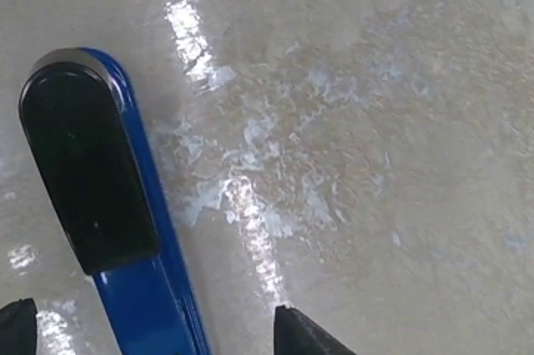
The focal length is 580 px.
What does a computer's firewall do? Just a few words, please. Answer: Blocks unwanted network traffic
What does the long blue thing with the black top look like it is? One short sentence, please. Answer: It looks like a stapler.
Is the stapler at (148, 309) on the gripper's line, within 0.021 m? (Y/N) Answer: N
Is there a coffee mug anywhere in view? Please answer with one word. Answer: No
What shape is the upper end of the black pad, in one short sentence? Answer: The upper end of the black pad is rounded.
